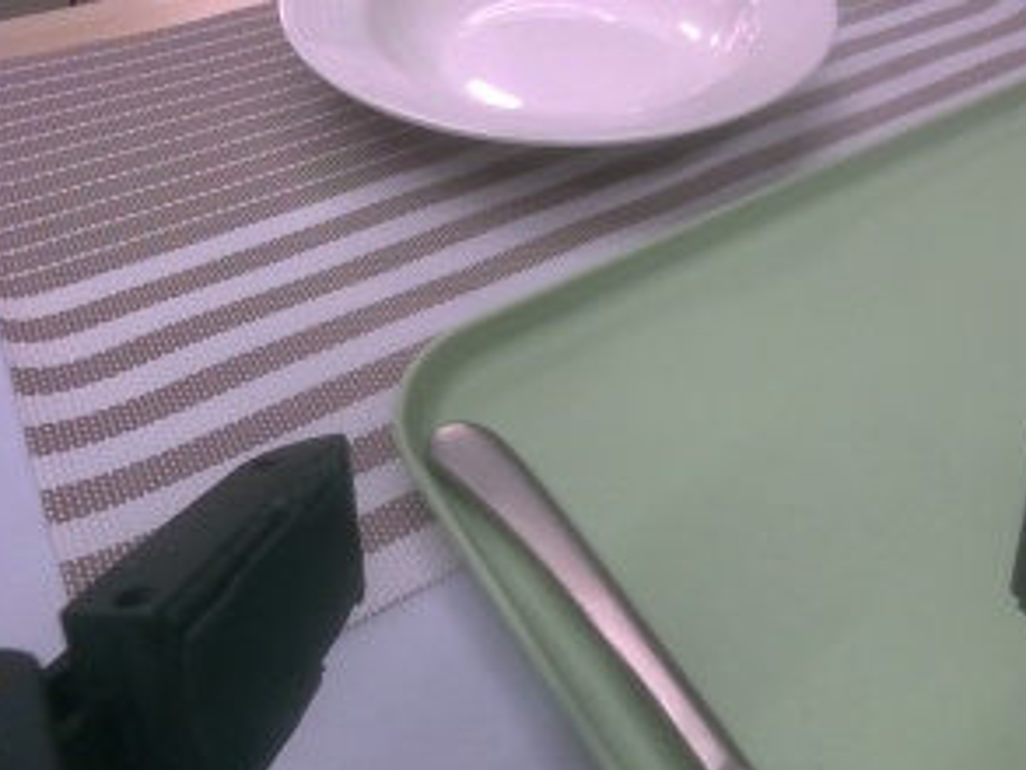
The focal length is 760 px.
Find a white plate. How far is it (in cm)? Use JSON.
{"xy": [523, 71], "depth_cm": 30.4}
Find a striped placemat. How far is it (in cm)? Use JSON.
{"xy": [239, 236], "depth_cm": 24.5}
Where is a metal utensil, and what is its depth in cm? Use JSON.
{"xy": [470, 456], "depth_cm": 19.0}
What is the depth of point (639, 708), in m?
0.16
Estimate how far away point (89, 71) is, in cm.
30.1
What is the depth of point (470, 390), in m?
0.21
